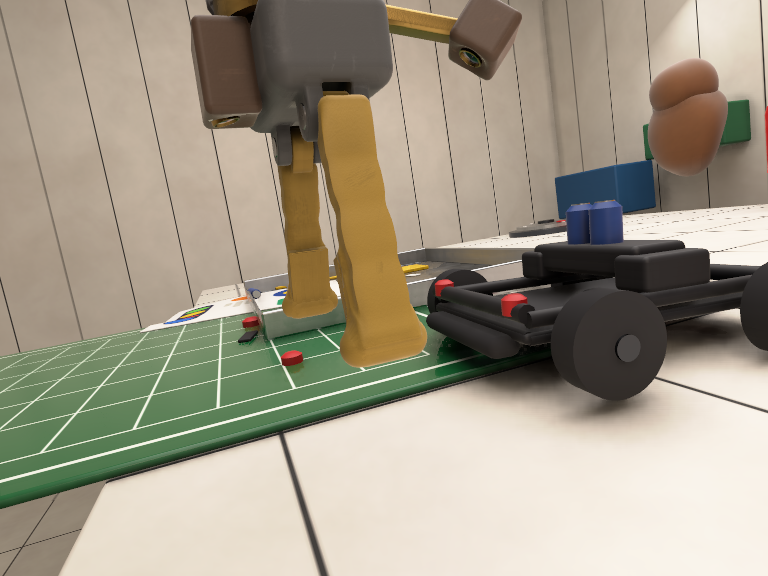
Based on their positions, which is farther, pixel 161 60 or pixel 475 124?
pixel 475 124

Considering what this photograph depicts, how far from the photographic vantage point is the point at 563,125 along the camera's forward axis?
2876mm

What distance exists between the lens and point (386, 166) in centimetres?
263.1

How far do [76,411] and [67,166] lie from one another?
216.4cm

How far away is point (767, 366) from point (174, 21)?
263.2cm

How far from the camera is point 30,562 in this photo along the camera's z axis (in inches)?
59.94

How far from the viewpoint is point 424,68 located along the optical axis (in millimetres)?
2654

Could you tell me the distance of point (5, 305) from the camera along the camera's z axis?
2137mm

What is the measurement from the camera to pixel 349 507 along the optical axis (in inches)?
9.40

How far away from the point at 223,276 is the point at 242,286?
0.898 metres

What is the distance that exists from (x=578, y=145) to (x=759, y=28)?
3.398 feet

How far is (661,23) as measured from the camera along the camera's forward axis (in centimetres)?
216.8

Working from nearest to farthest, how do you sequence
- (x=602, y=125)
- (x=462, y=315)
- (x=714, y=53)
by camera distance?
(x=462, y=315) < (x=714, y=53) < (x=602, y=125)

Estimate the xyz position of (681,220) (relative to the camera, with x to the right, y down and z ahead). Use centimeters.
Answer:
(88.0, -20.0, 143.0)

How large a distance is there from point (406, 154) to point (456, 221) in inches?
18.72

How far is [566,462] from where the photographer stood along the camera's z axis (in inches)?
9.75

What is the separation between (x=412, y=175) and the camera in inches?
105.60

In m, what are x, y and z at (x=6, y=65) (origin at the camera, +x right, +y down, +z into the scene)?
(-1.615, -0.952, 2.069)

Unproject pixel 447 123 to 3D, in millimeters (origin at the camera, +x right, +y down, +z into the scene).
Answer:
(357, -926, 2722)

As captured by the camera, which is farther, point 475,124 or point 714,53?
point 475,124

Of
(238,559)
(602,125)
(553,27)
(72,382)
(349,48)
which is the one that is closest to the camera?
(349,48)

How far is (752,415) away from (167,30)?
8.683ft

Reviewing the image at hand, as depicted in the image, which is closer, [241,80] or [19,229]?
[241,80]
